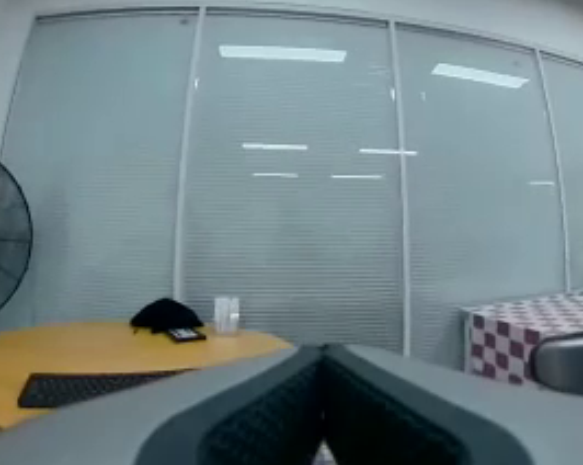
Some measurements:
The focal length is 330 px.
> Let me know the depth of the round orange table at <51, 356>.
80.3 centimetres
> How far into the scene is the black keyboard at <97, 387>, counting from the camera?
65.4 centimetres
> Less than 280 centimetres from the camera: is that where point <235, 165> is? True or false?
true
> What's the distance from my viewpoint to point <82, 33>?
155.9 centimetres
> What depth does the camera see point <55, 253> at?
149.7 centimetres
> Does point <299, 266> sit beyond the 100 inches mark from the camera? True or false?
false
